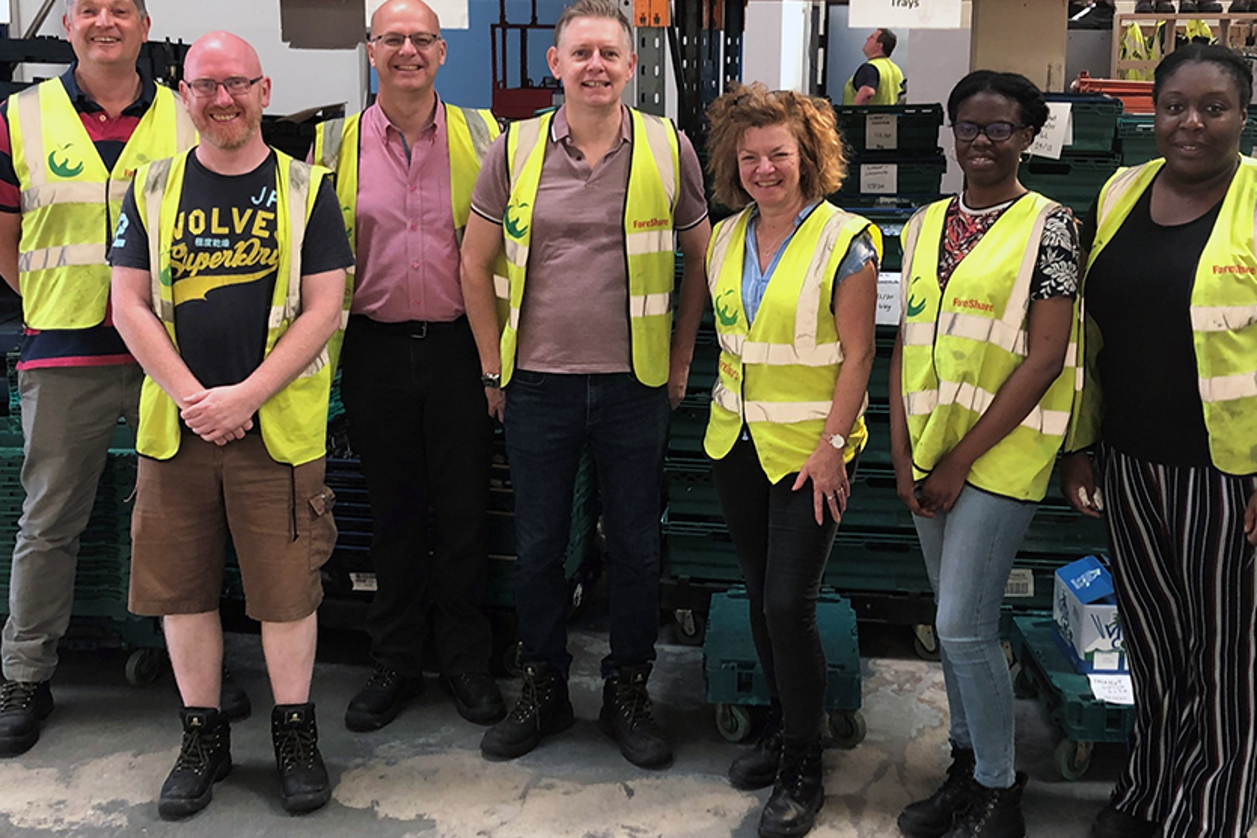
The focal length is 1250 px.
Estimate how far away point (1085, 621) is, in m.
3.758
